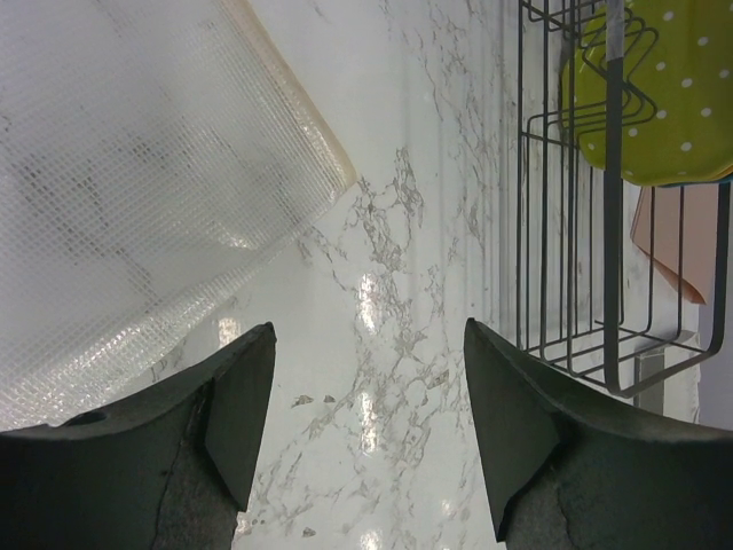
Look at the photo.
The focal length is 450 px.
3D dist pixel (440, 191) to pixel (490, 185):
2.6 in
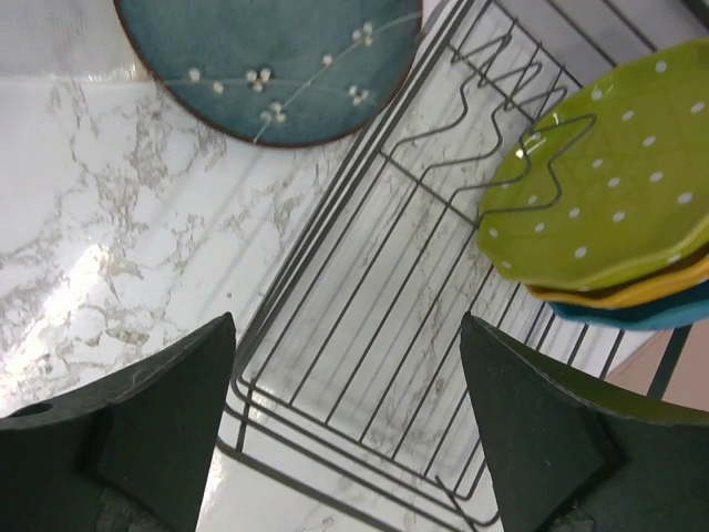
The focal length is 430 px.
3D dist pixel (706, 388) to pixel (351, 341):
14.7 in
